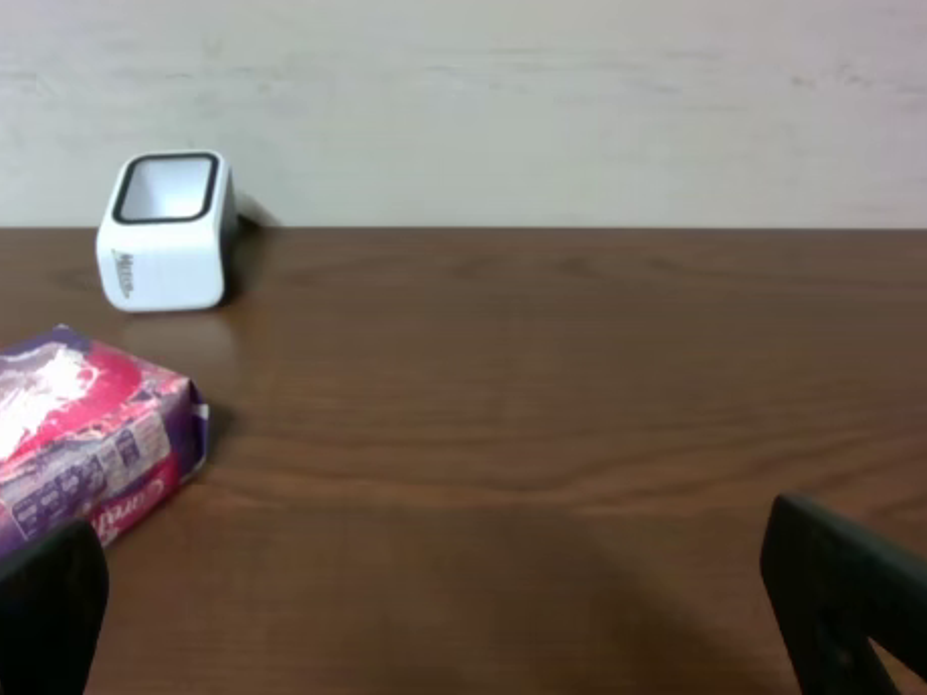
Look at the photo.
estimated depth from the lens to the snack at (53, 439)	28.1cm
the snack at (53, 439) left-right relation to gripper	left
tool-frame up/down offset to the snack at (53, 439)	8.9cm down
